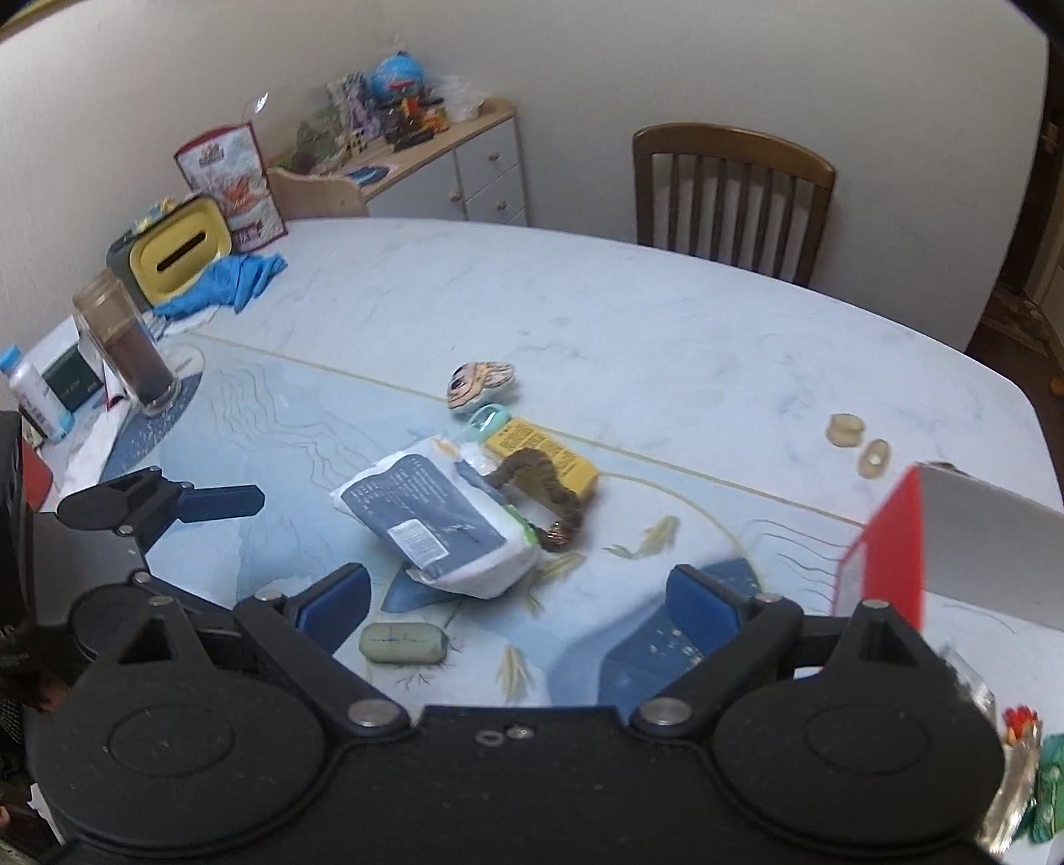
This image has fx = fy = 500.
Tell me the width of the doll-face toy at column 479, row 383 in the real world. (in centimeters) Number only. 5
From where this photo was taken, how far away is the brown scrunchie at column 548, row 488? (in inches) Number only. 12
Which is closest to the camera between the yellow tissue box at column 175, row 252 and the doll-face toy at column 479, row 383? doll-face toy
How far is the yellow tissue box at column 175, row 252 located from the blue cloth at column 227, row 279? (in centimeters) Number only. 13
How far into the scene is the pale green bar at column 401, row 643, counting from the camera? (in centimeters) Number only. 27
